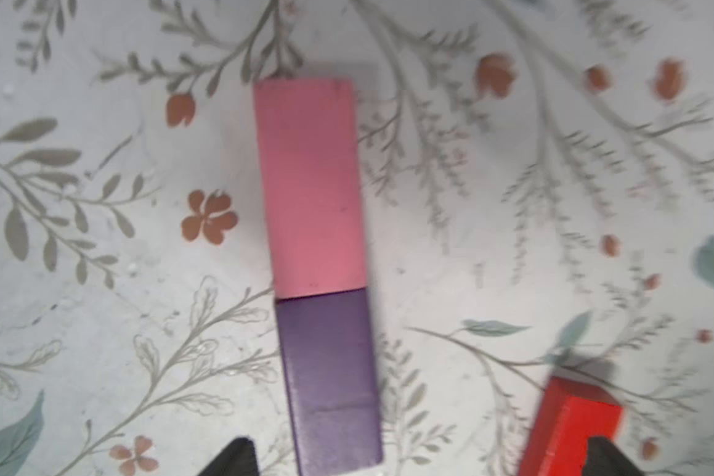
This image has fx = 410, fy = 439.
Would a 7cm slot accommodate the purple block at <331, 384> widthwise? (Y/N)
Y.
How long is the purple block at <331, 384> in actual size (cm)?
5.8cm.
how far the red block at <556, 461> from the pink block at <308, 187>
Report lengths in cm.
13.6cm.
